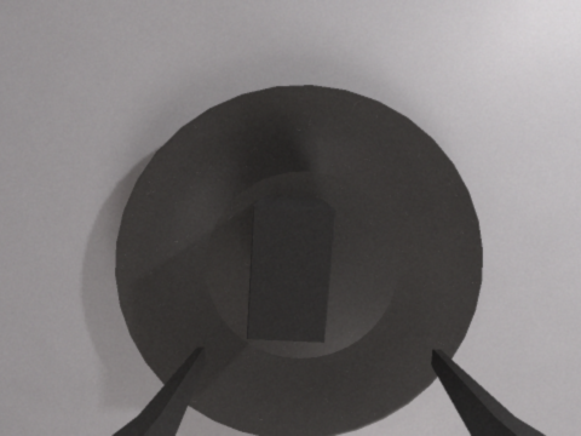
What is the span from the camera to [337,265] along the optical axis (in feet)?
0.771

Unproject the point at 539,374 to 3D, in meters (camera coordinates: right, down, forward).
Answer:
(0.223, 0.140, 0.252)

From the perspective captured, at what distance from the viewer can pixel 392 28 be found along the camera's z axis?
213 millimetres

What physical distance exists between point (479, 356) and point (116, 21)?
1.272ft

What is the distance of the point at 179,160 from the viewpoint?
208 mm

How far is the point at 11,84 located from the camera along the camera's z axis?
0.729 ft

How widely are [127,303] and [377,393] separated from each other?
0.203 m

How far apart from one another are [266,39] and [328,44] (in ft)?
0.147

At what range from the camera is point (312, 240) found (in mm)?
154

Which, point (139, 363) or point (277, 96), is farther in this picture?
point (139, 363)

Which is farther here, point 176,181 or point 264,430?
point 264,430

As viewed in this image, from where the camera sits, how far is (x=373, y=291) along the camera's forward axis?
0.780 feet

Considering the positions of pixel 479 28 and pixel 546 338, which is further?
pixel 546 338

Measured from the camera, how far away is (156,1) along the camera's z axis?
21.3cm

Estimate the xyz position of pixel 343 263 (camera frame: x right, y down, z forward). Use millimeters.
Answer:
(43, 36, 235)

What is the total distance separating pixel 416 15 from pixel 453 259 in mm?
183

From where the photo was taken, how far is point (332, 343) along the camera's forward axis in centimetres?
24.5
